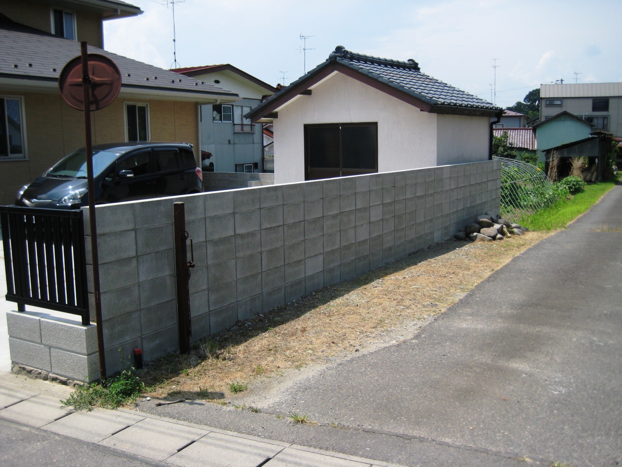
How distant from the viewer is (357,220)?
8203 mm

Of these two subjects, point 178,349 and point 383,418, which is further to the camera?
point 178,349

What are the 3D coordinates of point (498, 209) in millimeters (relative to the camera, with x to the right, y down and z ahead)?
(4841, -615, 14375)

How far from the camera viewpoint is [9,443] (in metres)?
3.67

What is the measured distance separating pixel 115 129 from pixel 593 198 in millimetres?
21569

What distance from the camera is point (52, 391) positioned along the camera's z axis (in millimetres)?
4461

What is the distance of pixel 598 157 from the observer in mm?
36281

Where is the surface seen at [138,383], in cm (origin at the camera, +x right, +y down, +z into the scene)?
(-141, 122, 454)

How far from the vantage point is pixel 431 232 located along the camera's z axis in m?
10.8

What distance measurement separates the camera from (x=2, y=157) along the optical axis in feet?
38.3

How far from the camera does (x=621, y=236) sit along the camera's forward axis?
12391 millimetres

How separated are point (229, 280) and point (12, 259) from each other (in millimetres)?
2042

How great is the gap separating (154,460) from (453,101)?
10937 millimetres

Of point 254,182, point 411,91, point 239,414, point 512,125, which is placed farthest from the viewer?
point 512,125

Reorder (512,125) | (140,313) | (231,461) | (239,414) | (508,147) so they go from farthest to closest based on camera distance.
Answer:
(512,125), (508,147), (140,313), (239,414), (231,461)

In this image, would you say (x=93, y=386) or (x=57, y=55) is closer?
(x=93, y=386)

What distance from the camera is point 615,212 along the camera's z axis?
771 inches

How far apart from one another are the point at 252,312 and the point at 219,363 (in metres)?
1.25

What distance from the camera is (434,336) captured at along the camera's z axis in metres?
5.73

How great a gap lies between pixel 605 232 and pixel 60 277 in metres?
12.4

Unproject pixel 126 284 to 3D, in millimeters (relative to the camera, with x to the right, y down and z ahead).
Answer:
(-1562, 430, 4719)

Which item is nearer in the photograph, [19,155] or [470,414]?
[470,414]

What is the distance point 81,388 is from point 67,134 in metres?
9.85
